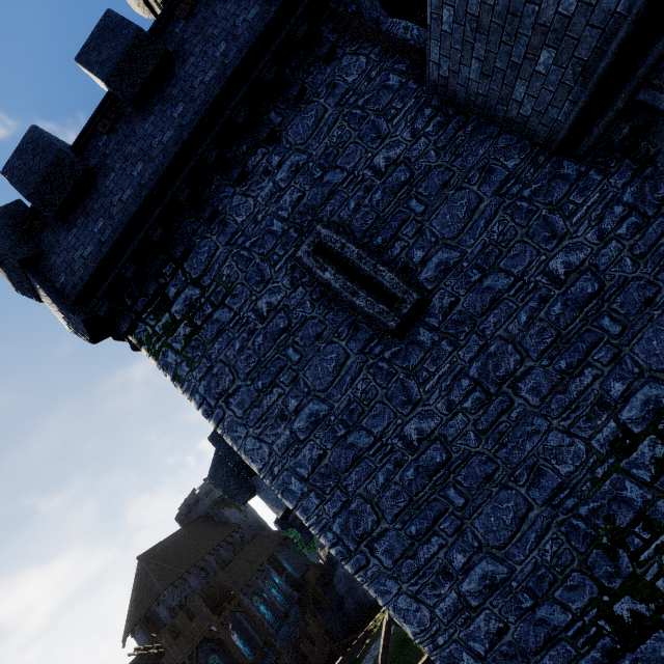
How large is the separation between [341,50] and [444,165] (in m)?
3.35

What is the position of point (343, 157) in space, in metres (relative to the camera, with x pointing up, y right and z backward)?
(3.37, 0.23, -6.41)

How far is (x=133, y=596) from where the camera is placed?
36.8 meters

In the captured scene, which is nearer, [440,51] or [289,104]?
[440,51]

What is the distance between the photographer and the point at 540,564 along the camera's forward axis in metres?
4.87

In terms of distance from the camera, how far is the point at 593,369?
4.96m

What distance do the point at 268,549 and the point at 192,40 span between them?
2057 inches

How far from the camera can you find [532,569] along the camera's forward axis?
4.89 m

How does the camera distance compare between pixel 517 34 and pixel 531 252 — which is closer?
pixel 517 34

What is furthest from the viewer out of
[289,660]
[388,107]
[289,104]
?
[289,660]

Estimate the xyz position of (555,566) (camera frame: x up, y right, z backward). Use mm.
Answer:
(-3412, 3246, -4820)

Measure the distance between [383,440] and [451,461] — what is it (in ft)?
3.68

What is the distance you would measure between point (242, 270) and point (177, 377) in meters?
2.61

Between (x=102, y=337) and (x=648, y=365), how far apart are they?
1031 centimetres

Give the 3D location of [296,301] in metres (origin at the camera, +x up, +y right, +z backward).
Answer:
(0.58, -0.68, -6.34)

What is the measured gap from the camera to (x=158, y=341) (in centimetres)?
707

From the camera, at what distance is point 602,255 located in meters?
5.10

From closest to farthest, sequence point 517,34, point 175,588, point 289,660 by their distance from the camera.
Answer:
point 517,34 < point 289,660 < point 175,588

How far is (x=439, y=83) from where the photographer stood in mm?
5773

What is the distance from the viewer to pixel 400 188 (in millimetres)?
6043

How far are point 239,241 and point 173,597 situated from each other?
43687mm

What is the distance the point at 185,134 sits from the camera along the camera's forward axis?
688cm

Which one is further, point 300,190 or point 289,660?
point 289,660
